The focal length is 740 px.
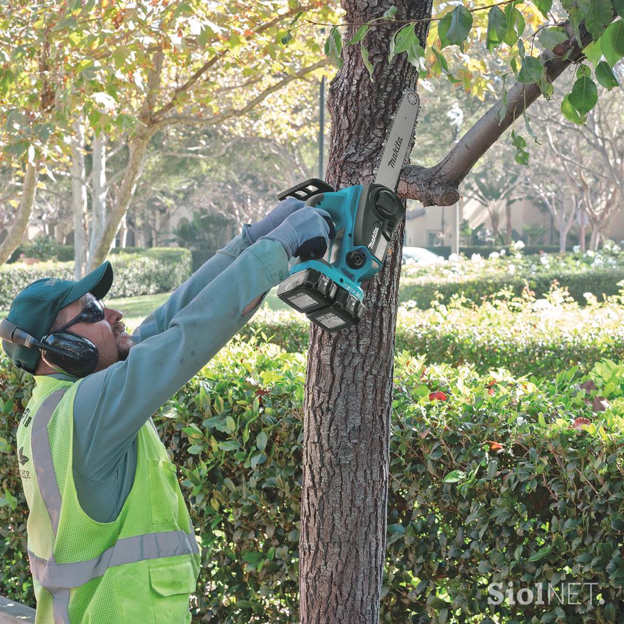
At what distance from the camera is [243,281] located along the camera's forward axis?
1646mm

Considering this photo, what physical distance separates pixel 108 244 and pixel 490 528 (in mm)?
6480

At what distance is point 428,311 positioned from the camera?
845 centimetres

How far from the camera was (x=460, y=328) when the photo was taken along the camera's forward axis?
7.36 metres

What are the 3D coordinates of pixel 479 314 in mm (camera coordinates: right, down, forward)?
(1808, 23, 8008)

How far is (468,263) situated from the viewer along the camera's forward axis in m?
17.2

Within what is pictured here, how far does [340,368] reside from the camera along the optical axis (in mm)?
2479

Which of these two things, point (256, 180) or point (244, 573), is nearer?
point (244, 573)

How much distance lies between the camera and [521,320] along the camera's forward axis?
24.6 feet

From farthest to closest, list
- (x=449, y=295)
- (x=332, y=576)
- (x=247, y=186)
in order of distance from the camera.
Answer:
(x=247, y=186)
(x=449, y=295)
(x=332, y=576)

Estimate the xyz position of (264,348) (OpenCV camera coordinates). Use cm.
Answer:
(-29, 22, 459)

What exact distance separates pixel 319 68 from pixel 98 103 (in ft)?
8.72

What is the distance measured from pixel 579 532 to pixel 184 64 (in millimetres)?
5427

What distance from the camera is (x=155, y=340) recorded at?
168 centimetres

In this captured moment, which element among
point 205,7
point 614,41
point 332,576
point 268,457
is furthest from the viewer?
point 205,7

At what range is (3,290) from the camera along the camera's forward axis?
21172 millimetres

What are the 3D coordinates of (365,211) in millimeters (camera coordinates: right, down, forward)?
(141, -261, 1938)

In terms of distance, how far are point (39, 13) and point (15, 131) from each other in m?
1.08

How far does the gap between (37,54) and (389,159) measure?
510 cm

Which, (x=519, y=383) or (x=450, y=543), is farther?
(x=519, y=383)

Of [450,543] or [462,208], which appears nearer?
[450,543]

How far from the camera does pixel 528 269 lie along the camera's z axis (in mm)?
16297

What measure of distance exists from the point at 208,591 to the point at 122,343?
6.37 feet
